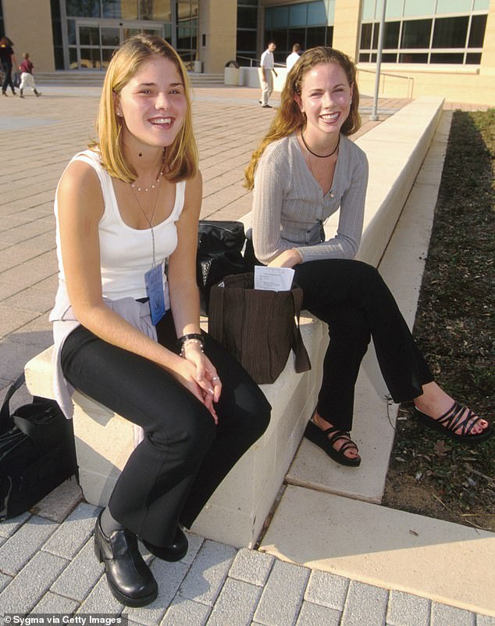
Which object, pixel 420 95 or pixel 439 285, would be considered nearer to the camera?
pixel 439 285

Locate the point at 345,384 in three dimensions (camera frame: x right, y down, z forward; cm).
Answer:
(44, 32, 266)

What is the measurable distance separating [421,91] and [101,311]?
2551 centimetres

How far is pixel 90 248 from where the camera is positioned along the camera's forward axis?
201 cm

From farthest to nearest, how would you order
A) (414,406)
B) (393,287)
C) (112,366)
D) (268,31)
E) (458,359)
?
(268,31) → (393,287) → (458,359) → (414,406) → (112,366)

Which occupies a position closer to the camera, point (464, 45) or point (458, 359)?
point (458, 359)

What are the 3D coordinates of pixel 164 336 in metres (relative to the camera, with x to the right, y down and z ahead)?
(-0.33, 0.09, 2.35)

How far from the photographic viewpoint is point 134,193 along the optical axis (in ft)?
7.20

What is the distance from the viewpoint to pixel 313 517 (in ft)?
7.70

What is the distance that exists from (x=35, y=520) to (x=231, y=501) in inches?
29.9

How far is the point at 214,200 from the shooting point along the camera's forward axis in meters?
6.66

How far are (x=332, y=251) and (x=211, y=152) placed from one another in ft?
24.2

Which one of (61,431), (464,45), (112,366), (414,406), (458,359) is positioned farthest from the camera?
(464,45)

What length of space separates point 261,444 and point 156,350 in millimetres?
507

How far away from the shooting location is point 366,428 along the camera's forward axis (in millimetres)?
2926

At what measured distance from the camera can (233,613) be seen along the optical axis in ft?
6.27

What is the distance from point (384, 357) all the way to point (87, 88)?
80.6ft

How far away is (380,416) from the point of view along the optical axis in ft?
9.95

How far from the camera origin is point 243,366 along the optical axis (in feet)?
7.27

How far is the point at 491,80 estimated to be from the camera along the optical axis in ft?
74.7

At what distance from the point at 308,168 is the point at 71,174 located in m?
1.17

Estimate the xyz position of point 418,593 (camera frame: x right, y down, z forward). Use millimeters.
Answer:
(582, 951, 2014)

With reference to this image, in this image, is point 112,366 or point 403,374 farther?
point 403,374
